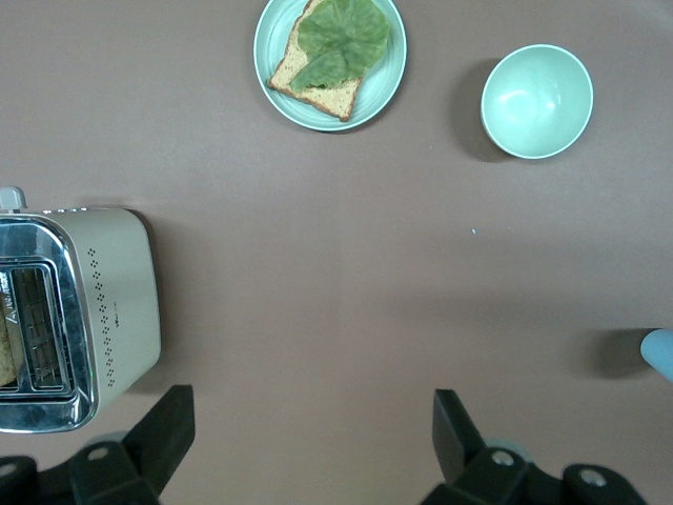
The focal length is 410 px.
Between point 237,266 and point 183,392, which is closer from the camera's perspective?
point 183,392

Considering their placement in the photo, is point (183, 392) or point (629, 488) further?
point (183, 392)

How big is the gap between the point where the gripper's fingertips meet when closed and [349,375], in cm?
47.5

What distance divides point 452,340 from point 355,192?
0.26 metres

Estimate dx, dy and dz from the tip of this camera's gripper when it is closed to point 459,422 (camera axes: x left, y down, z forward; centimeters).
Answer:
(-4.7, -1.1, -3.9)

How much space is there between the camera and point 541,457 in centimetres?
63.2

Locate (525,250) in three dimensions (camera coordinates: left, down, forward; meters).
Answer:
(-0.265, -0.009, 0.581)

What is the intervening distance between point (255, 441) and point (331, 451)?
0.406ft

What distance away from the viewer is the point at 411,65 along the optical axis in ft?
1.80

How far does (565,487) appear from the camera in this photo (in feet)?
0.32

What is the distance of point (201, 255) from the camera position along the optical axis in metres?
0.60

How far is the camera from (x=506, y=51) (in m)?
0.54

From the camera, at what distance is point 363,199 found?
22.82 inches

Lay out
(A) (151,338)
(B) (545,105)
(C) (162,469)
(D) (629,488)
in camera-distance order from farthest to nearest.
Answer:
(A) (151,338)
(B) (545,105)
(C) (162,469)
(D) (629,488)

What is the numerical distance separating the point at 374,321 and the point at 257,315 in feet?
0.58

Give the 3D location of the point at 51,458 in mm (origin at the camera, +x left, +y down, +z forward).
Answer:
(478, 333, 669)

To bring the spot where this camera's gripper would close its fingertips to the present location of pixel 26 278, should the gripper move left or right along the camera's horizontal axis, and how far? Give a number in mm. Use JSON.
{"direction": "left", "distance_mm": 331}

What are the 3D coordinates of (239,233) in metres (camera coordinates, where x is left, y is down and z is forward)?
(0.147, -0.035, 0.596)

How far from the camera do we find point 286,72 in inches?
20.84

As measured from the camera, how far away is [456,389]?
0.62 m

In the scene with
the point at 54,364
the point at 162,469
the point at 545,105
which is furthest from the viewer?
the point at 545,105

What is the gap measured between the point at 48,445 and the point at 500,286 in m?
0.76

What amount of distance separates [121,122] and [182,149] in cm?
9.5

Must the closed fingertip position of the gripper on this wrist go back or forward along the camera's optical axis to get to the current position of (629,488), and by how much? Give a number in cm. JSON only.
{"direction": "back", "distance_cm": 6.9}

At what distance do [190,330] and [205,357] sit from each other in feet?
0.15

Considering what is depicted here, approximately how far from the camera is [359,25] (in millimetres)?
516

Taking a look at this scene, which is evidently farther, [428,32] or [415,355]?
[415,355]
